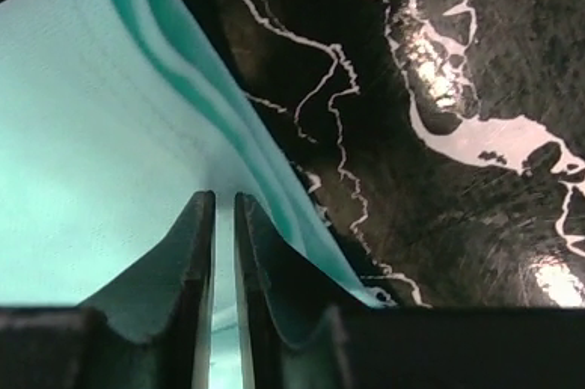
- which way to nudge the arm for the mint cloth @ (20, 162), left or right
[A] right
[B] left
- [B] left
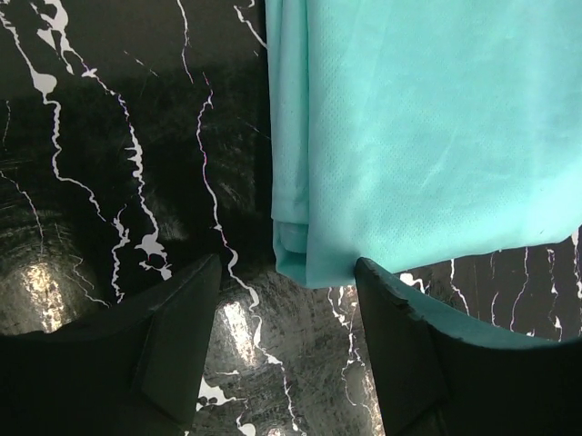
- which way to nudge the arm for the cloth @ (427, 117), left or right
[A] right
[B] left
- [A] right
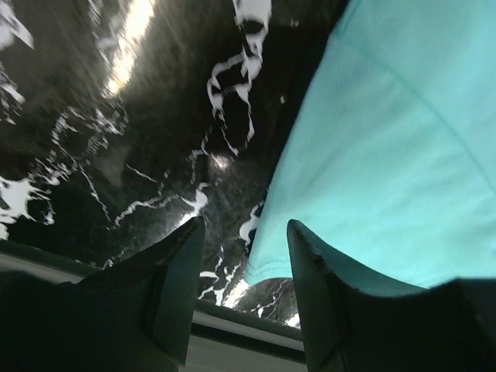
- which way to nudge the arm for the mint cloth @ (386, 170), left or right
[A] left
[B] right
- [B] right
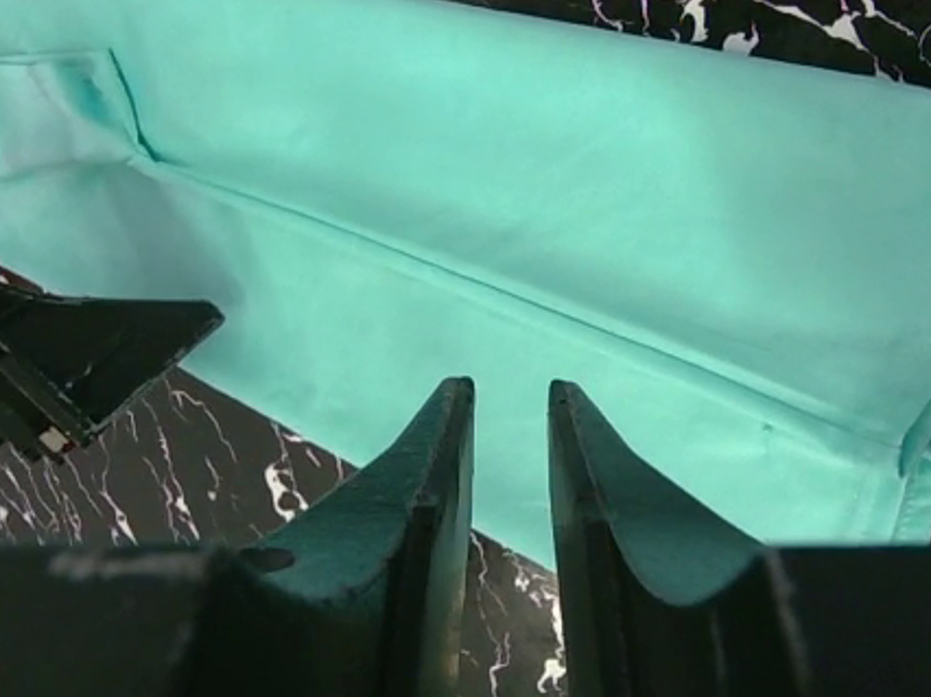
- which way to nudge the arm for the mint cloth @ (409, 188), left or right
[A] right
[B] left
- [B] left
